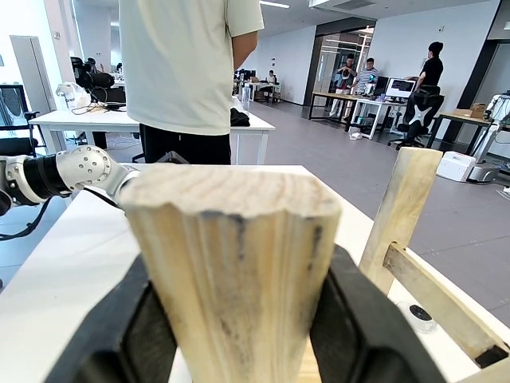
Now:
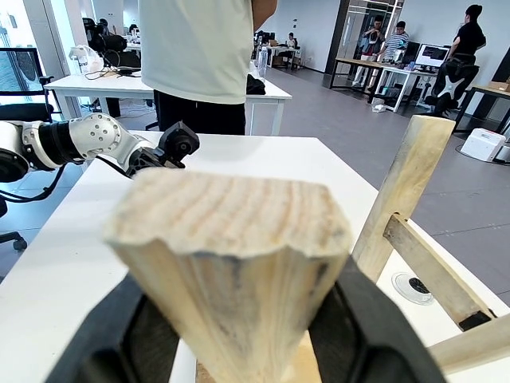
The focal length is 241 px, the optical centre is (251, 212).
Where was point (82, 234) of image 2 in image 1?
[65, 272]
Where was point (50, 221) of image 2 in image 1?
[31, 260]
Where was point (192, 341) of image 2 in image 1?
on the gripper
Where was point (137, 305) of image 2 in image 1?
on the gripper
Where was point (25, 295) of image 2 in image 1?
[3, 343]
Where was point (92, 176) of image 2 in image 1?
[77, 210]
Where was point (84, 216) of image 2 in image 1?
[67, 253]
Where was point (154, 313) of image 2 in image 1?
on the gripper
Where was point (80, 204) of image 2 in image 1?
[64, 240]
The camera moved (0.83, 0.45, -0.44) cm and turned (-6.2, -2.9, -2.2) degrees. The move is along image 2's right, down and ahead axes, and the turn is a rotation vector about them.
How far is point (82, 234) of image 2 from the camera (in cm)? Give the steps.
Match in image 1: (65, 272)
Lens distortion: small
Corrected for the turn = (65, 272) rotated by (6.2, 2.9, 2.2) degrees = (85, 237)
Disparity in x = 85 − 82 = 3 px, too small to triangulate
Depth ≈ 38.5 cm
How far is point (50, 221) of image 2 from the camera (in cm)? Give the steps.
Match in image 1: (31, 260)
Lens distortion: small
Corrected for the turn = (31, 260) rotated by (6.2, 2.9, 2.2) degrees = (54, 224)
Disparity in x = 54 − 50 = 4 px, too small to triangulate
Depth ≈ 40.2 cm
